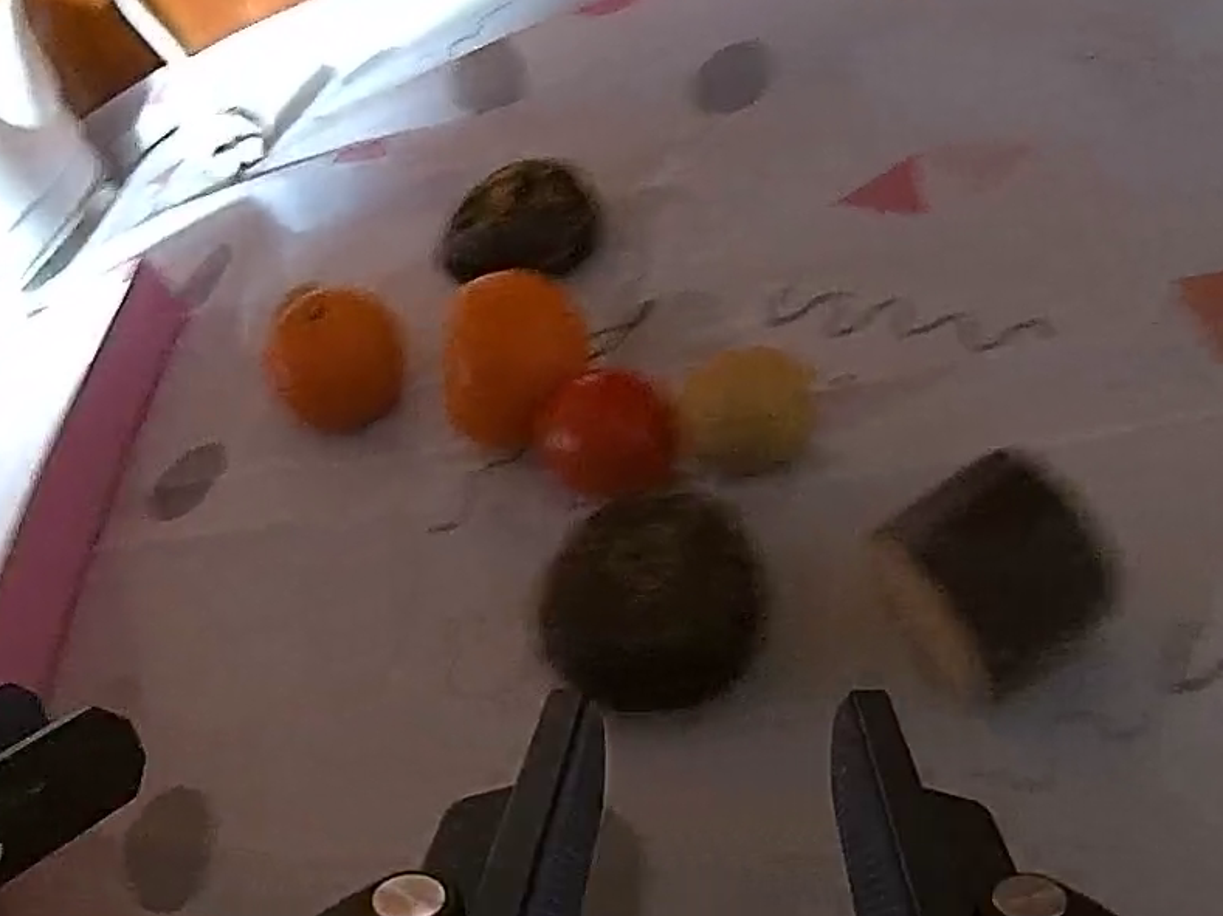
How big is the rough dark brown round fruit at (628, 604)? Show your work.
Physical size ≈ 4.1 cm
Endpoints: (539, 614), (764, 591)
Apparent size = sqrt((764 - 539)^2 + (614 - 591)^2) = 226 px
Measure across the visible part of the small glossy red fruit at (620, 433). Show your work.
Physical size ≈ 3.0 cm
Endpoints: (538, 433), (675, 433)
Apparent size = 675 - 538 = 137 px
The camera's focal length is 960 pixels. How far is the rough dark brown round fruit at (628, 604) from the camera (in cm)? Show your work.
Distance = focal length * physical size / apparent size = 960 * 4.1 / 226 = 17.4 cm
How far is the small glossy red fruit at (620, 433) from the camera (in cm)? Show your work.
Distance = focal length * physical size / apparent size = 960 * 3.0 / 137 = 21.0 cm
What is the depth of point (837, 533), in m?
0.184
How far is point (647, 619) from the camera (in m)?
0.162
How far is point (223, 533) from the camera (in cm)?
23.9
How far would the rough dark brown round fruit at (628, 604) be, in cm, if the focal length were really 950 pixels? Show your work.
Distance = focal length * physical size / apparent size = 950 * 4.1 / 226 = 17.2 cm
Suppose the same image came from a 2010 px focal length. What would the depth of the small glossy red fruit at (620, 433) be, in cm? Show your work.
Distance = focal length * physical size / apparent size = 2010 * 3.0 / 137 = 44.0 cm
